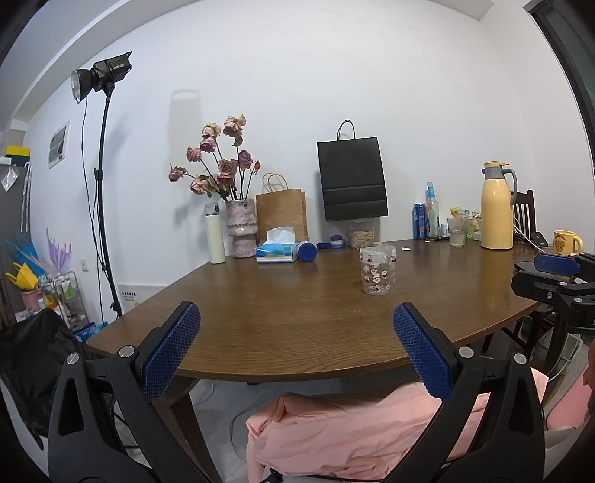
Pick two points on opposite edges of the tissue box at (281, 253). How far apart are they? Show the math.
True size ≈ 14.6 cm
Endpoints: (255, 253), (296, 253)
Size in pixels = 296 − 255 = 41 px
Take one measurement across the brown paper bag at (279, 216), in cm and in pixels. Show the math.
True size ≈ 20.8 cm
Endpoints: (258, 218), (306, 214)
Size in pixels = √((306 − 258)² + (218 − 214)²) = 48 px
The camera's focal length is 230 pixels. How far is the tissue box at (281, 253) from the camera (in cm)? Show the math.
Distance = focal length × true size ÷ size in pixels = 230 × 14.6 ÷ 41 = 81.9 cm
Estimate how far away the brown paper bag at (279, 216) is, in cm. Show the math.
Distance = focal length × true size ÷ size in pixels = 230 × 20.8 ÷ 48 = 99.7 cm
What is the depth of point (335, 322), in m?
0.34
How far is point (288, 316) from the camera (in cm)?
37.5
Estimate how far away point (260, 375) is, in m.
0.23
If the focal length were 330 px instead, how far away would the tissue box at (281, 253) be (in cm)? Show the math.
Distance = focal length × true size ÷ size in pixels = 330 × 14.6 ÷ 41 = 117.5 cm
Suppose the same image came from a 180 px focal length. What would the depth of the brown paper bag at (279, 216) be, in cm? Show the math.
Distance = focal length × true size ÷ size in pixels = 180 × 20.8 ÷ 48 = 78.0 cm
